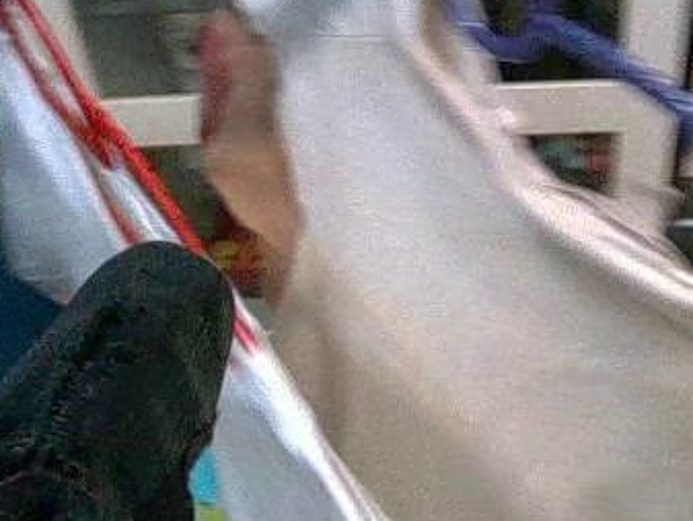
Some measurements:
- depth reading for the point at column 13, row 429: 7 cm
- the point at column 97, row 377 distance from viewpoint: 7 cm
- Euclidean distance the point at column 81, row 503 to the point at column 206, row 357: 3 cm
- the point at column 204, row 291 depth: 10 cm
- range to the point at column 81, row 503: 7 cm
